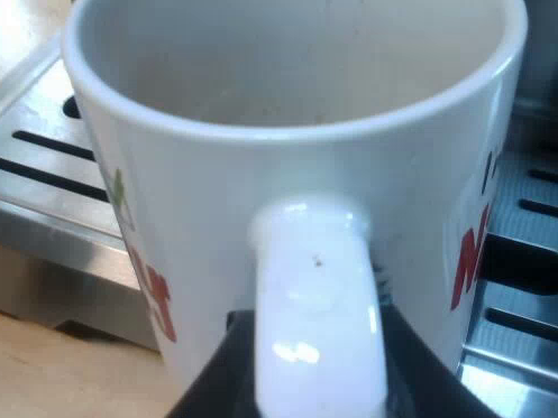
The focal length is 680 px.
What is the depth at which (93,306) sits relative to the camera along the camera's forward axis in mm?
243

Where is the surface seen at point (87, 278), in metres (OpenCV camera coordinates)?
(-0.064, 0.023, 0.234)

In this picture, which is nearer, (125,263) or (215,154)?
(215,154)

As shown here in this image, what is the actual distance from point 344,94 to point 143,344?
12.4 cm

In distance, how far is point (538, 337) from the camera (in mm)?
197

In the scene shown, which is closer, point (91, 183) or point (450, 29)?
point (450, 29)

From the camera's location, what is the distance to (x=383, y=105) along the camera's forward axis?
0.560 ft

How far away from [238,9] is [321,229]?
7.9cm

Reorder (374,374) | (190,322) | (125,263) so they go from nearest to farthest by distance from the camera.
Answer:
1. (374,374)
2. (190,322)
3. (125,263)

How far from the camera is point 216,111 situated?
0.563ft

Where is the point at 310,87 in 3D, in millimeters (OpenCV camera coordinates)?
(8, -31, 176)

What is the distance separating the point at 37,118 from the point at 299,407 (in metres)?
0.23

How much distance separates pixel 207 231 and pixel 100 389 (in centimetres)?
16.9

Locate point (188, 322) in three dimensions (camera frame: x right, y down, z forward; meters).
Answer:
(-0.018, 0.022, 0.137)

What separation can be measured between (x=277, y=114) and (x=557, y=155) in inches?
4.74

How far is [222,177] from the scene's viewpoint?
0.10 meters

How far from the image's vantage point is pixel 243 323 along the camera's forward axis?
9.3cm

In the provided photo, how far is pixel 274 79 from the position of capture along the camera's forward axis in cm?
17.4

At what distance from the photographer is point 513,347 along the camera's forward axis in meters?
0.20

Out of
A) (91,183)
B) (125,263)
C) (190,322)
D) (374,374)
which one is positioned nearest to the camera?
(374,374)

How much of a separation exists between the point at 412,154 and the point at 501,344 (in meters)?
0.11

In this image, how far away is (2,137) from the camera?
27.5 centimetres

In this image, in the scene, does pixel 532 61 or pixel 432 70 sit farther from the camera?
pixel 532 61
